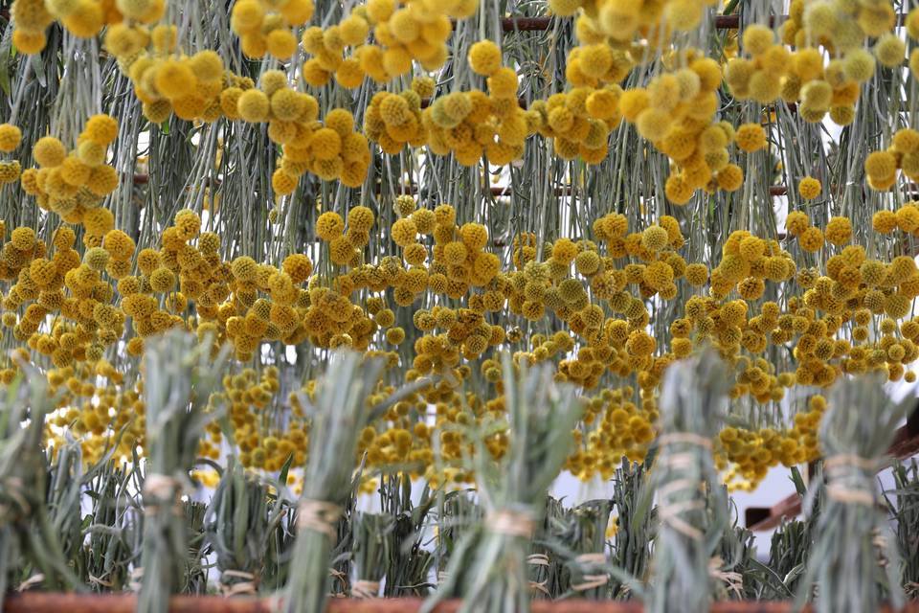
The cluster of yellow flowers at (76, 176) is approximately 8.5cm in width.
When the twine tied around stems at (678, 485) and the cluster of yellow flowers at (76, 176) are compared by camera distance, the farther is the cluster of yellow flowers.
